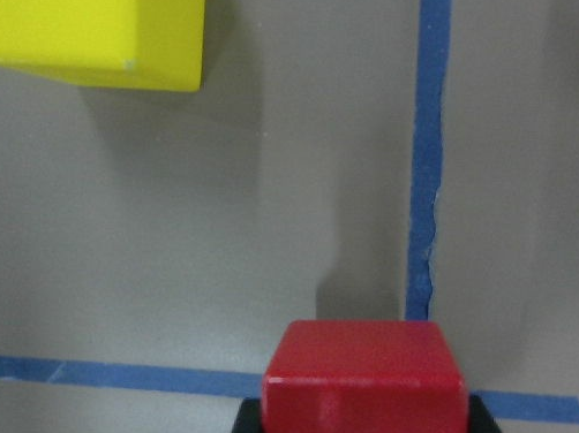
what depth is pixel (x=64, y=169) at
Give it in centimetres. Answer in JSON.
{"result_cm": 20.3}
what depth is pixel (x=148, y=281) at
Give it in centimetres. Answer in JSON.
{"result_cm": 20.1}
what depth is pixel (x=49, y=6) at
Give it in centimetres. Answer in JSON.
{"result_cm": 14.4}
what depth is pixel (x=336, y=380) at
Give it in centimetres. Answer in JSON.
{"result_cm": 13.4}
